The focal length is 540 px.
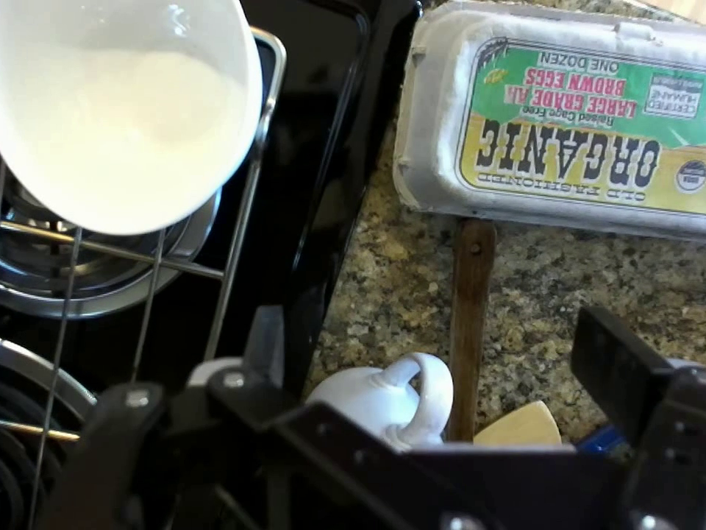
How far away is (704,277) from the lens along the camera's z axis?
1.208ft

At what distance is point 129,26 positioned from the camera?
0.254 m

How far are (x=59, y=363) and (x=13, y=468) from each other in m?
0.073

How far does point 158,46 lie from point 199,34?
0.074 ft

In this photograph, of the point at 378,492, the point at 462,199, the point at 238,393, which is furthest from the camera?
the point at 462,199

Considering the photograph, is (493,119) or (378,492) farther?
(493,119)

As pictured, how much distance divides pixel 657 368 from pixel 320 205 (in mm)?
216

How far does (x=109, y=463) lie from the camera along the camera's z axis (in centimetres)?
8.7

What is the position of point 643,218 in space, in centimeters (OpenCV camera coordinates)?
(14.6, -2.4, 28.1)

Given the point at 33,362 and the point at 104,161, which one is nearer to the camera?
the point at 104,161

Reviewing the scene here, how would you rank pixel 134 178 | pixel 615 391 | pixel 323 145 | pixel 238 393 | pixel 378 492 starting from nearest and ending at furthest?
pixel 378 492
pixel 238 393
pixel 615 391
pixel 134 178
pixel 323 145

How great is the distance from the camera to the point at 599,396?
5.82 inches

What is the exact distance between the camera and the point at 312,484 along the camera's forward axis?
8.6 cm

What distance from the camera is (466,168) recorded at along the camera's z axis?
266 millimetres

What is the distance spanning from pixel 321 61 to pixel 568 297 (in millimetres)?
215

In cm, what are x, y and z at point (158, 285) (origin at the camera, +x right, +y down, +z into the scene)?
(-11.1, 1.1, 30.2)

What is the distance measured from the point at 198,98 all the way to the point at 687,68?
0.764 feet

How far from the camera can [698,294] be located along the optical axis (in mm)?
371

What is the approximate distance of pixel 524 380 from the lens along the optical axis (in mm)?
371

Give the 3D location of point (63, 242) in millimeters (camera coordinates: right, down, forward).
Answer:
(-161, -13, 293)

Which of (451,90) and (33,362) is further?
(33,362)

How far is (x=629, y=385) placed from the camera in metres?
0.134

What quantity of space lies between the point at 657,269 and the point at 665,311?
3.0 centimetres
